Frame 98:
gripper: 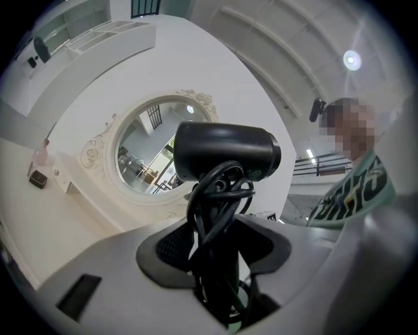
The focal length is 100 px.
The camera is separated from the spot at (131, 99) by 15 inches.
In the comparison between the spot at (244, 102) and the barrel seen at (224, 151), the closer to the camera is the barrel seen at (224, 151).
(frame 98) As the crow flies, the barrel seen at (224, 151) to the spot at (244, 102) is 32 inches.
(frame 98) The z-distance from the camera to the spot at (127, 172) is 16 inches.
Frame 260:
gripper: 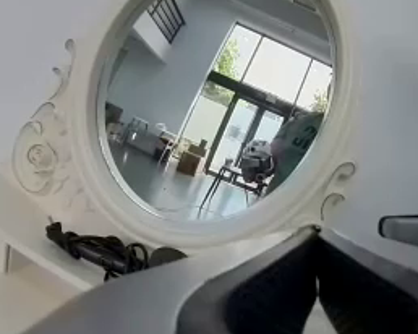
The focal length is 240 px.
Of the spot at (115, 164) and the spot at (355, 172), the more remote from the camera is the spot at (115, 164).
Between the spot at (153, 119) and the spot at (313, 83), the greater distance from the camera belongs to the spot at (153, 119).
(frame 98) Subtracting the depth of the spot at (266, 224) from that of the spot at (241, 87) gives 25 inches.
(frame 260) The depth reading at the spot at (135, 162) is 20 inches.
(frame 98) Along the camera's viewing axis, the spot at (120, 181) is 14 inches out.
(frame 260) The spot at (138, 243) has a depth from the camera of 18 inches.
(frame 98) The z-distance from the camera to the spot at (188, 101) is 21 inches.
